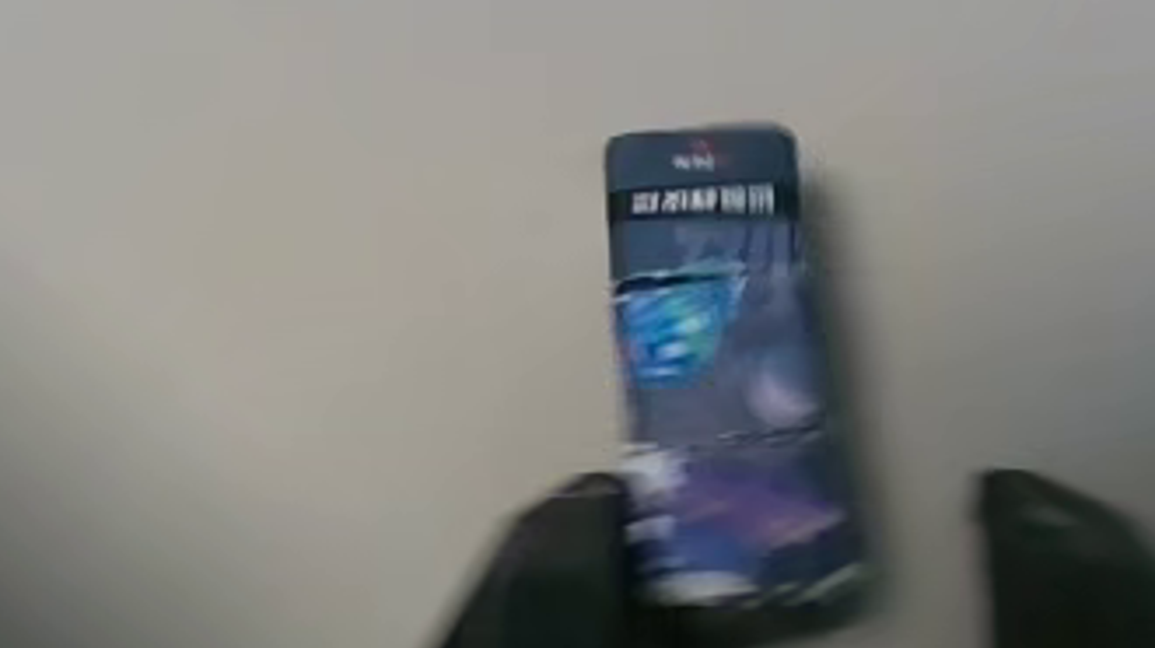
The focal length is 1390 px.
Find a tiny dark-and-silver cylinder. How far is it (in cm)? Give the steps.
Location: (722, 359)
Edge pixels: (711, 132), (762, 634)
Apparent size = √((762 - 711)² + (634 - 132)²) = 505 px
Real size ≈ 4.0 cm
Depth = focal length · real size / apparent size = 1390 · 4.0 / 505 = 11.0 cm
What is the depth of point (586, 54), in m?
0.12
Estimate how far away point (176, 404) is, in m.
0.12
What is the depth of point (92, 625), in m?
0.11
